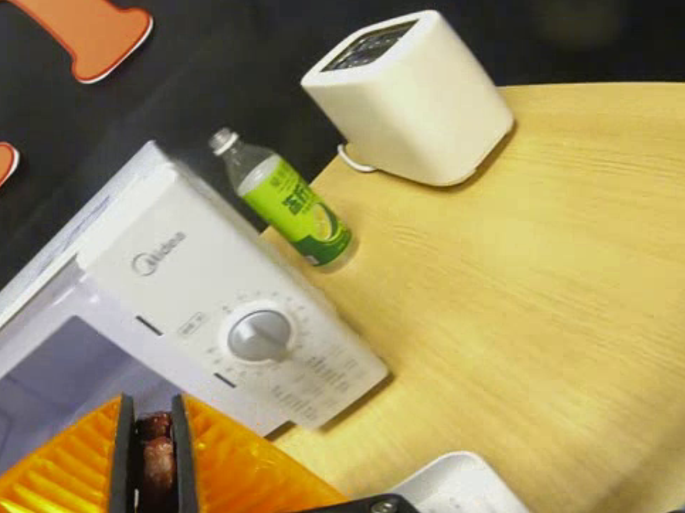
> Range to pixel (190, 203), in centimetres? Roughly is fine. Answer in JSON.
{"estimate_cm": 22}
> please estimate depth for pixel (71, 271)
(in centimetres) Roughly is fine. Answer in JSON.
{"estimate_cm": 23}
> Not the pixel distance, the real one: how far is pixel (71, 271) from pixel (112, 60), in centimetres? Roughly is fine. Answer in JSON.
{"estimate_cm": 51}
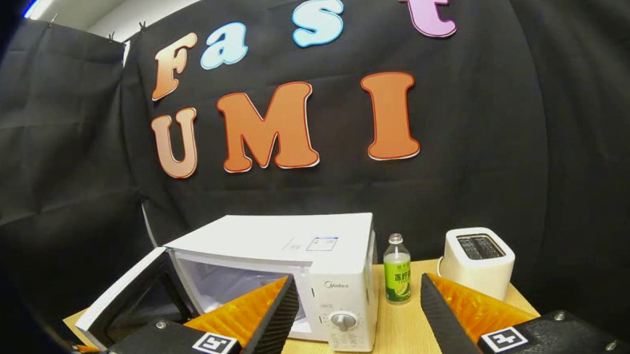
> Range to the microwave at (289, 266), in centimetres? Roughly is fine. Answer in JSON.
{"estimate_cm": 39}
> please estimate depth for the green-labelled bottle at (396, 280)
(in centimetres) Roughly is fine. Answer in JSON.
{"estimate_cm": 50}
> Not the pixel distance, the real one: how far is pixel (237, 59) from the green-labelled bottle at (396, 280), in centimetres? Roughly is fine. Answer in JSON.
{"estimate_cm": 95}
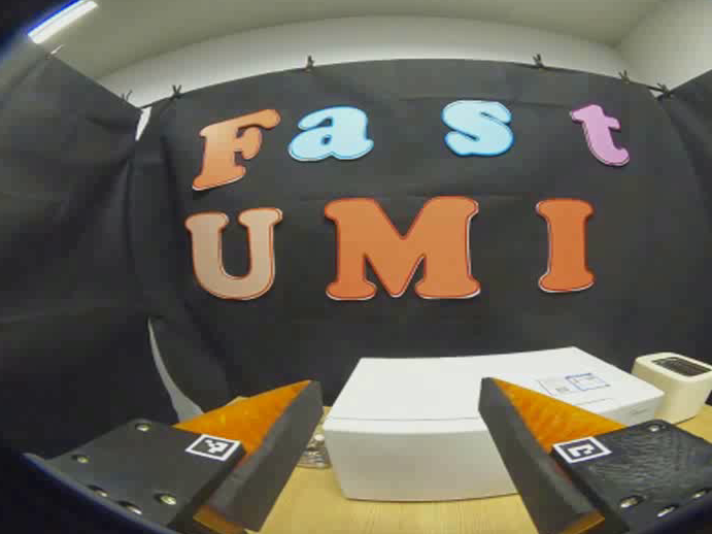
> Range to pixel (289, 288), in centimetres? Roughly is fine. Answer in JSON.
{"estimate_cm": 88}
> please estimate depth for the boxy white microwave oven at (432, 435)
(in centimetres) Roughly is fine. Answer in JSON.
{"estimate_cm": 36}
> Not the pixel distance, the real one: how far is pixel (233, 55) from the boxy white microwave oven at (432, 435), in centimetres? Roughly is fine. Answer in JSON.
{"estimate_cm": 174}
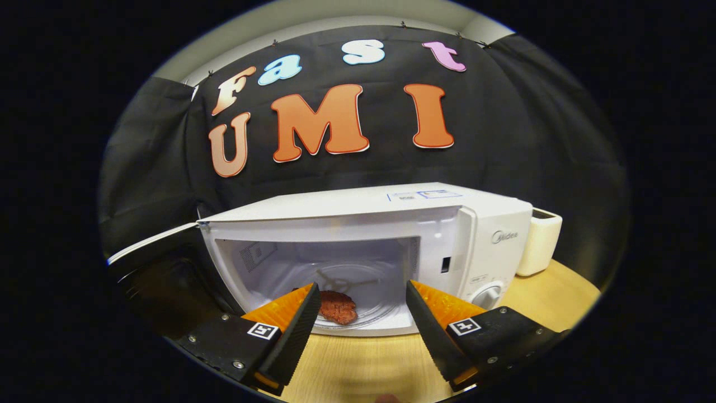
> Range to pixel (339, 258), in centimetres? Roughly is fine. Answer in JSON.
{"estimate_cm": 45}
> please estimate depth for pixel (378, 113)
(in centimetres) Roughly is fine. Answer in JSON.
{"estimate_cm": 56}
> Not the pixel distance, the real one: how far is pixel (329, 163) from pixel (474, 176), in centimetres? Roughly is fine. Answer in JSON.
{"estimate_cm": 55}
